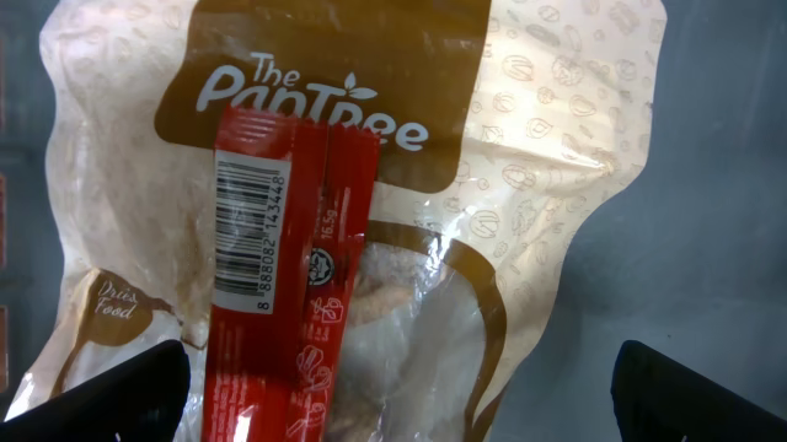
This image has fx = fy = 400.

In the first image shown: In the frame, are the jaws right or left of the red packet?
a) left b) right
b)
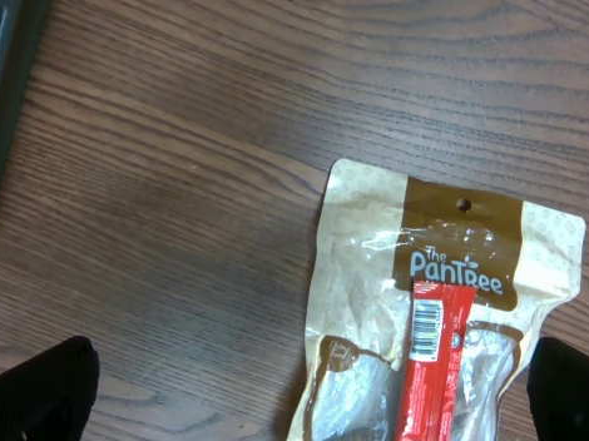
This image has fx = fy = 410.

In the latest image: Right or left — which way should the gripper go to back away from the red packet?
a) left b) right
a)
